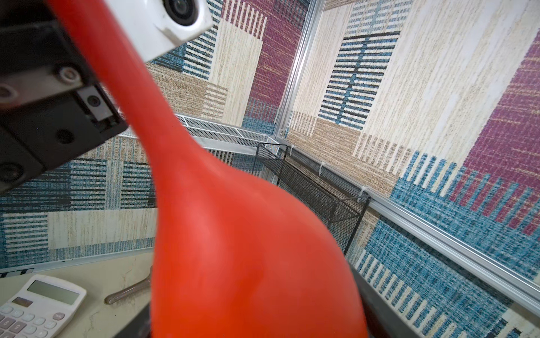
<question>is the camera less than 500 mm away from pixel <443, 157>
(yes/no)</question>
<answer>yes</answer>
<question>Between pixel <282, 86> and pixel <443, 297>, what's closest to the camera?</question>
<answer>pixel <443, 297></answer>
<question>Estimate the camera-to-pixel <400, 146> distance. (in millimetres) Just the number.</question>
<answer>419</answer>
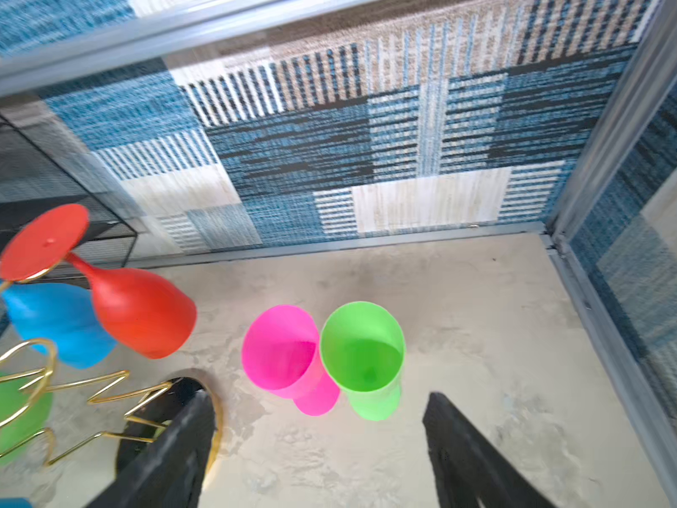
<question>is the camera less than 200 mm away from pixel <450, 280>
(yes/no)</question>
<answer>no</answer>
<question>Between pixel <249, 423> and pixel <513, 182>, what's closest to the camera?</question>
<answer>pixel <249, 423></answer>
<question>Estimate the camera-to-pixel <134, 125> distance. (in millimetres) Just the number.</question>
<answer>420</answer>
